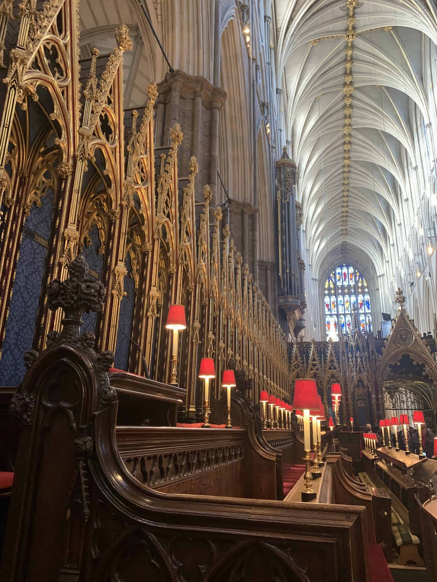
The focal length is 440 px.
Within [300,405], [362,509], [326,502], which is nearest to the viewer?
[362,509]

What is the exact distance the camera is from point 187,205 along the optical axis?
6.21m

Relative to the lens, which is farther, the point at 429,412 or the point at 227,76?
the point at 429,412

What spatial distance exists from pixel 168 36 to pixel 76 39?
6.08 metres

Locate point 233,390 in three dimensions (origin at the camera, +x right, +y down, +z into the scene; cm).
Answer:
(22, 147, 651)

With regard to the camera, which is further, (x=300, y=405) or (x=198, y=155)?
(x=198, y=155)

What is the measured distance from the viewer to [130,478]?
1.38m

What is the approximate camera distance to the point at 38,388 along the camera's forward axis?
5.02 feet

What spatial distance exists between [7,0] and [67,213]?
1.76 m

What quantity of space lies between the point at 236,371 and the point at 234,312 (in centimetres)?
420

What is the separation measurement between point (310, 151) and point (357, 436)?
24.4 metres

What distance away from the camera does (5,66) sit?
10.9 ft

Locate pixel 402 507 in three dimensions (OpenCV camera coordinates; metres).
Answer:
(3.00, 3.55, 7.22)

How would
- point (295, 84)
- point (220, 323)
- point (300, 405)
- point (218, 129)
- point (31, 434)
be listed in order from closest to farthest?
point (31, 434), point (300, 405), point (220, 323), point (218, 129), point (295, 84)

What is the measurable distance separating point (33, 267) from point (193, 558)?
4915 millimetres

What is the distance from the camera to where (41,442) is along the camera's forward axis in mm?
1480

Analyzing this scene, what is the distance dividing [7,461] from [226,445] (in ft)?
5.04

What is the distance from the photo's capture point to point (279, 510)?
1.22m

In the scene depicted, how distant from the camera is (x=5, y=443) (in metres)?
2.14

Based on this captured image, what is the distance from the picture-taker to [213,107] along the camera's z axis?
9094 mm

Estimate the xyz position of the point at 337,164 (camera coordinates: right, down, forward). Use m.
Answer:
(9.68, -10.25, 35.81)

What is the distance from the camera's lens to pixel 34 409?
1500 mm

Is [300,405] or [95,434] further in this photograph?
[300,405]
